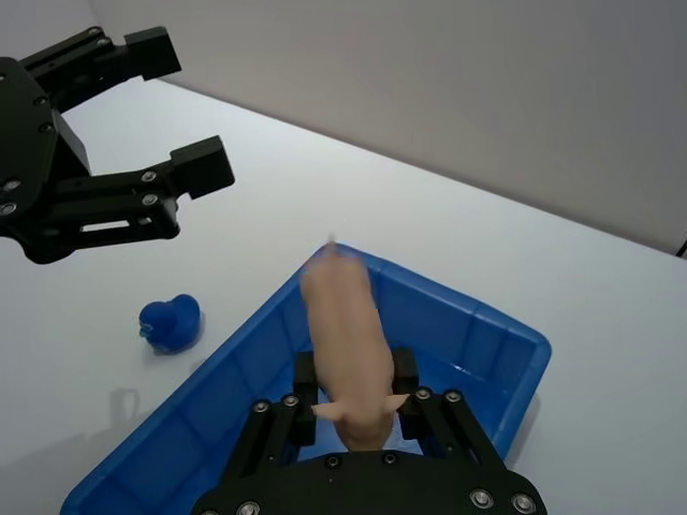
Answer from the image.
Is the breadth of the small blue toy smaller than 0.019 meters? (yes/no)
Answer:
no
Please report the distance between the lens and the small blue toy. [m] Just the number.
Answer:
0.341
